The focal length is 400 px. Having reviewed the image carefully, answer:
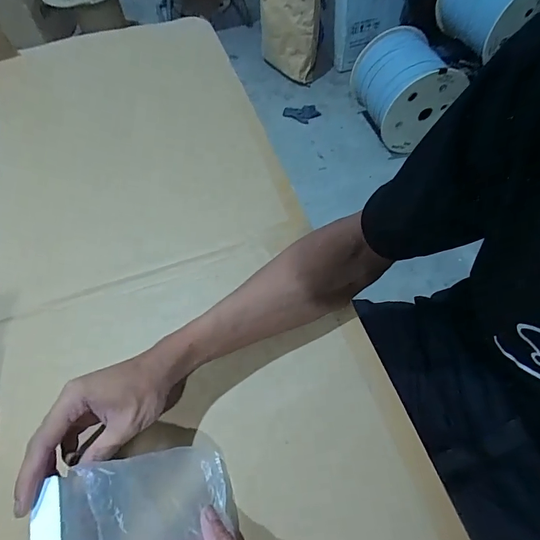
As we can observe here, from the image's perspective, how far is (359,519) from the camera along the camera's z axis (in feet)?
1.165

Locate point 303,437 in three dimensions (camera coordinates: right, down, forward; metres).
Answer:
(0.033, 0.165, 0.390)

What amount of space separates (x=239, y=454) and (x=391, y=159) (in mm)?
1439

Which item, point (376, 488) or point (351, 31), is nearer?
point (376, 488)

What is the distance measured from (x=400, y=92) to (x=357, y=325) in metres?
1.215

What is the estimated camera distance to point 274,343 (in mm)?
437

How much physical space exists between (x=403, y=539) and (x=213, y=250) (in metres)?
0.368

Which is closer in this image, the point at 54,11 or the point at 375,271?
the point at 375,271

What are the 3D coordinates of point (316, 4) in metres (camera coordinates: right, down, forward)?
(0.199, -1.130, 1.683)

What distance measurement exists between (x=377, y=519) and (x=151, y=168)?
0.543 m

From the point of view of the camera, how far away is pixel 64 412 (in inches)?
12.58

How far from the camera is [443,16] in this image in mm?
1384

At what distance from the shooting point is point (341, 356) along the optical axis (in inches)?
16.95

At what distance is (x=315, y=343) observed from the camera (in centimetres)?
43.9

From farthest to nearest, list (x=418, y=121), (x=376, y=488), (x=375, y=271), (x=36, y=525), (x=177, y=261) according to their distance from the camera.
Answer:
1. (x=418, y=121)
2. (x=177, y=261)
3. (x=375, y=271)
4. (x=376, y=488)
5. (x=36, y=525)

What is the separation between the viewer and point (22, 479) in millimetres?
290

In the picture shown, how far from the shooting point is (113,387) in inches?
13.22

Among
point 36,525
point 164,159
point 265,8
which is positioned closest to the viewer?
point 36,525

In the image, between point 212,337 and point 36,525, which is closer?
point 36,525

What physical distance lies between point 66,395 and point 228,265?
0.788 feet

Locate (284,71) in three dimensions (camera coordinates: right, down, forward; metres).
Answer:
(0.067, -0.952, 1.895)

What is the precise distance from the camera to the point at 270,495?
36.4 centimetres

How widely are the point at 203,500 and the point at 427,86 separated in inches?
58.58
